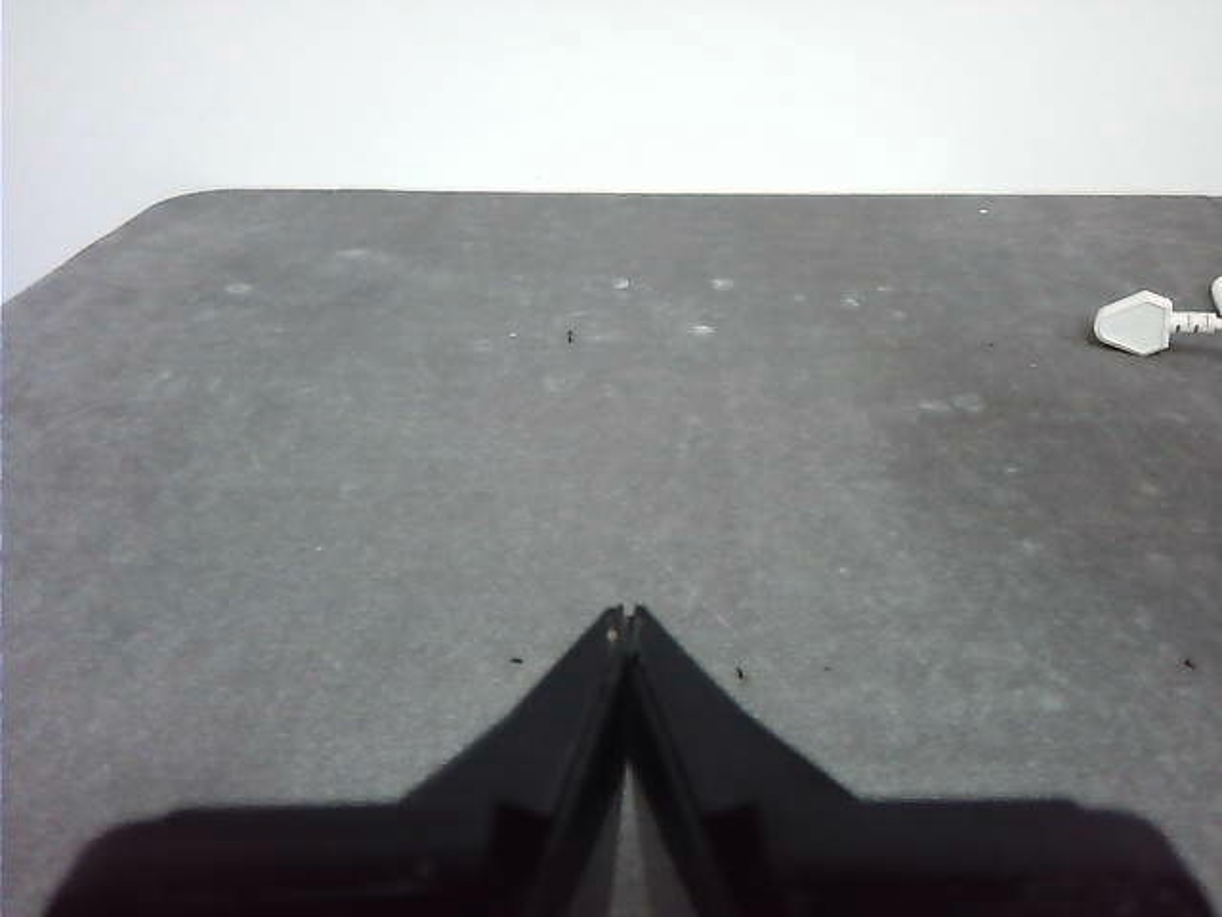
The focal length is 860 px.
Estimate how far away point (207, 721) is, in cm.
25.6
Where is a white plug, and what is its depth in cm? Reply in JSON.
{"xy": [1142, 321], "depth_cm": 46.2}
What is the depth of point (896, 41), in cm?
65.3
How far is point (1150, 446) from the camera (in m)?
0.389
